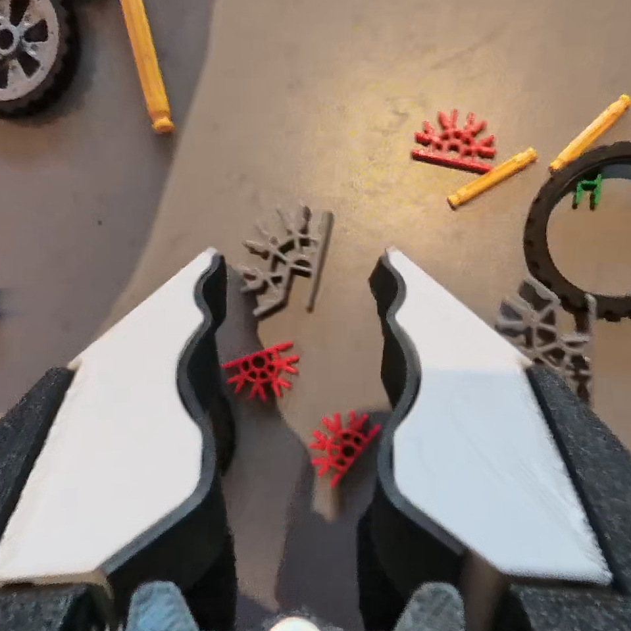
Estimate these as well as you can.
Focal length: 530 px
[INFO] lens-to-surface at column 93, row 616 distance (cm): 6.2
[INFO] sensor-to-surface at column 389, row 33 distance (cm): 15.3
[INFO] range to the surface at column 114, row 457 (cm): 7.6
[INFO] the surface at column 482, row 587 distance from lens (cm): 6.4
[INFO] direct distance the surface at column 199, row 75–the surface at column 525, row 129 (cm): 9.8
